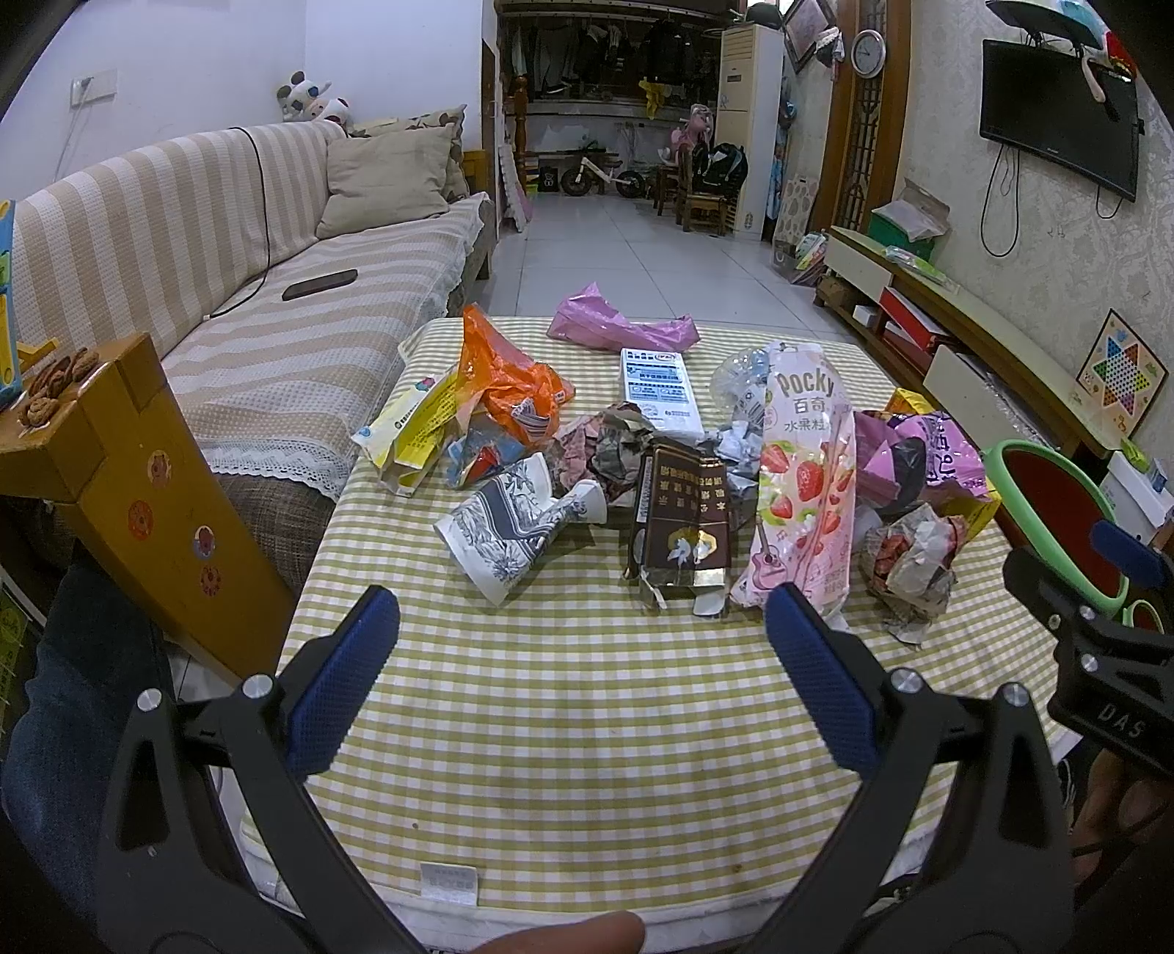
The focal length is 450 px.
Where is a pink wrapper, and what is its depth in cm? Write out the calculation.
Location: (585, 319)
Edge pixels: (558, 307), (698, 340)
Span in the image = √((698 - 558)² + (340 - 307)²) = 144 px
Physical span ≈ 13.9 cm
Distance from the camera = focal length × physical span / span in the image = 450 × 13.9 / 144 = 43.4 cm
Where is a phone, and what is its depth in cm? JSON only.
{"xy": [323, 282], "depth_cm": 76.4}
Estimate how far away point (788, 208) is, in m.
2.48
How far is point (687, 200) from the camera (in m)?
2.64
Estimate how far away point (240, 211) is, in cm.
75.0
